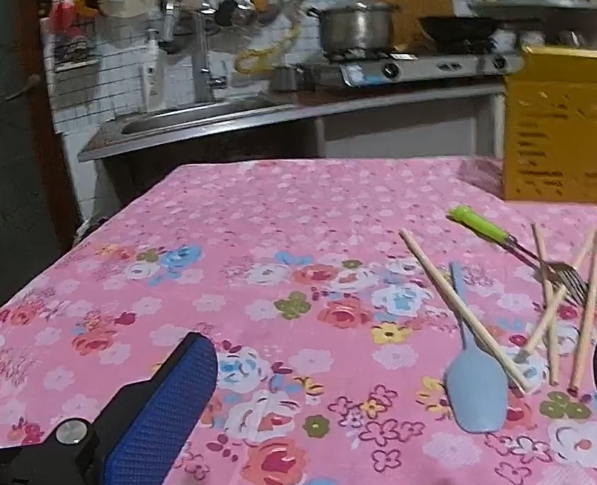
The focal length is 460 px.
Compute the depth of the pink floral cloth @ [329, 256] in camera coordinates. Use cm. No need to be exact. 39 cm
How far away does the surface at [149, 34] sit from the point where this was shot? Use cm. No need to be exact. 144 cm
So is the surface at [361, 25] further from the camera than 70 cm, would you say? yes
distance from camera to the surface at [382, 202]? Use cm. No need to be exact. 48 cm
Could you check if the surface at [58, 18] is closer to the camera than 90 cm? no
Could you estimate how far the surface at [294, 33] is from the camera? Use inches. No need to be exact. 62 in
